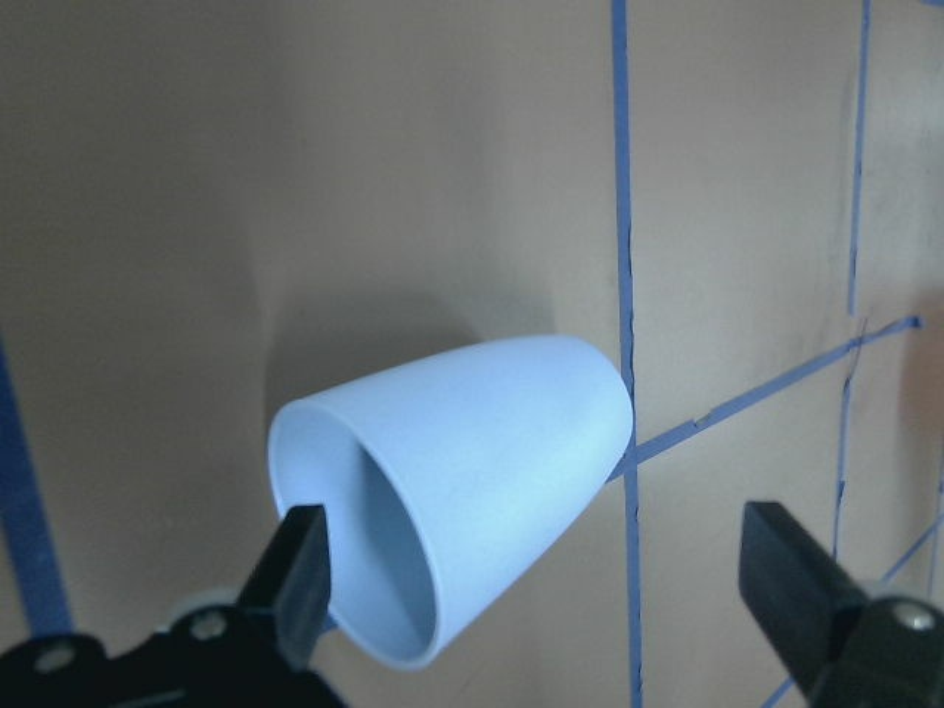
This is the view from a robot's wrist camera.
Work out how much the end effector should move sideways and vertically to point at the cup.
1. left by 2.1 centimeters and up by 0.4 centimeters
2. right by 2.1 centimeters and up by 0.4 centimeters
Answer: 1
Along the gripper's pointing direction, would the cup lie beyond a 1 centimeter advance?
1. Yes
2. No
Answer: 1
